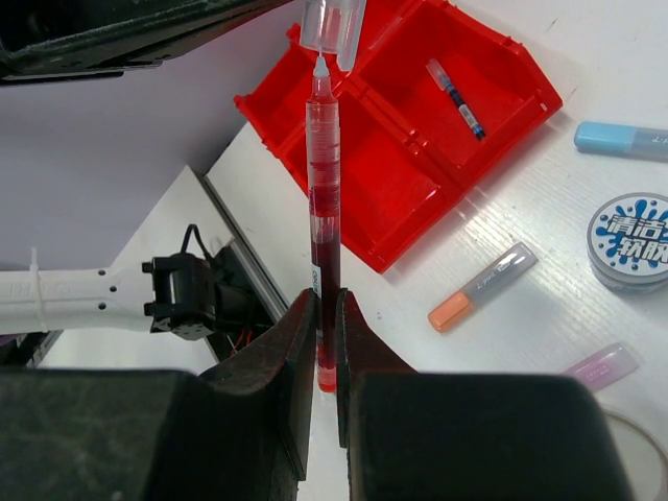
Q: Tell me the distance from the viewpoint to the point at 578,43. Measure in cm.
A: Roughly 40.7 cm.
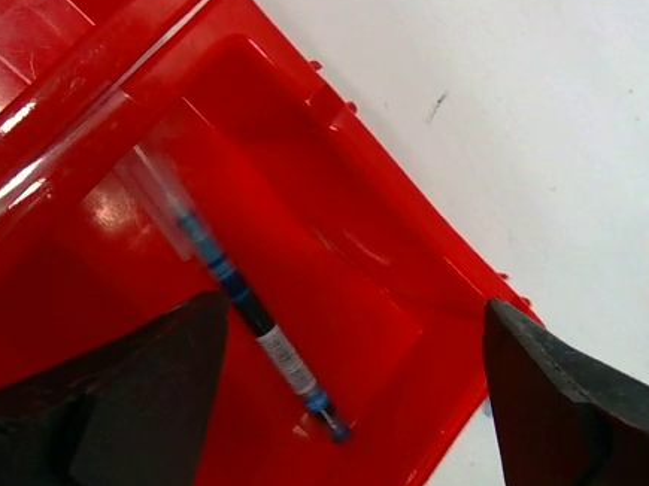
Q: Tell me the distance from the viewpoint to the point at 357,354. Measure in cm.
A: Roughly 24.3 cm.
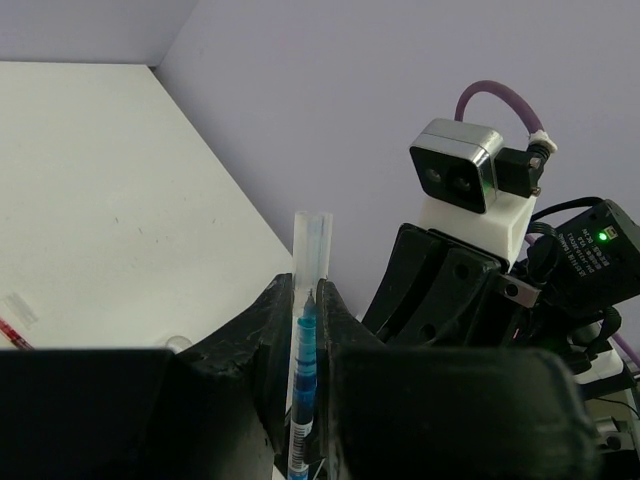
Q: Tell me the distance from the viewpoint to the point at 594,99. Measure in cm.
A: Roughly 56.7 cm.
